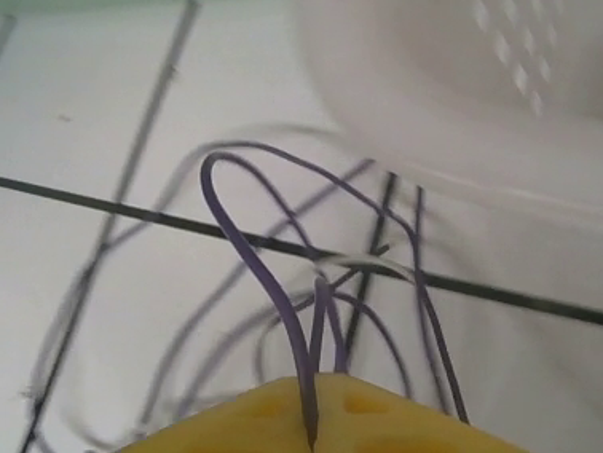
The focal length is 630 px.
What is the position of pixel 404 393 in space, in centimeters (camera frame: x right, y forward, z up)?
(2.8, 17.8, -4.6)

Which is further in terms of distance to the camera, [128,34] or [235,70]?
[128,34]

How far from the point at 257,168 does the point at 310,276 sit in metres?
0.04

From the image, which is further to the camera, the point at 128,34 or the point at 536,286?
the point at 128,34

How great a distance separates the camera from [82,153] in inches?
9.70

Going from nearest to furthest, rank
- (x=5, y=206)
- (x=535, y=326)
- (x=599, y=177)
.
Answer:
(x=599, y=177) < (x=535, y=326) < (x=5, y=206)

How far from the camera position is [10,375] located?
0.747 feet

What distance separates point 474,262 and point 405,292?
0.070 feet

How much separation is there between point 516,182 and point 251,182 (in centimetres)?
14.4

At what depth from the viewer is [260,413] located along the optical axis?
0.08m

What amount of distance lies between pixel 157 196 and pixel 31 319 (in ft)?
0.21

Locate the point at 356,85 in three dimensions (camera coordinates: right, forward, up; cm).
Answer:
(0.8, 8.9, 2.0)

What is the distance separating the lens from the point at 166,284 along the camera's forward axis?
0.706 feet

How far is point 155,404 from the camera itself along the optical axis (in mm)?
204

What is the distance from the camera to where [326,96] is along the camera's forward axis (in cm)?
9.2

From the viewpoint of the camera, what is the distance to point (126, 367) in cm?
21.2

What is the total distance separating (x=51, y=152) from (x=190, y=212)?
7.5 centimetres

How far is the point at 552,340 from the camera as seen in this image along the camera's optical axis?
168 millimetres

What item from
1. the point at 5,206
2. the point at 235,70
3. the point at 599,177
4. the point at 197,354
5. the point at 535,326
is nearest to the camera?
the point at 599,177

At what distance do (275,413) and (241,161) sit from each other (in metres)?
0.14

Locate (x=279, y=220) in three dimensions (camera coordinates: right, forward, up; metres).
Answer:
(-0.007, 0.207, 0.002)

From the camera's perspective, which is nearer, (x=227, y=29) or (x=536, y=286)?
(x=536, y=286)

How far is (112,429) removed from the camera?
0.21 m
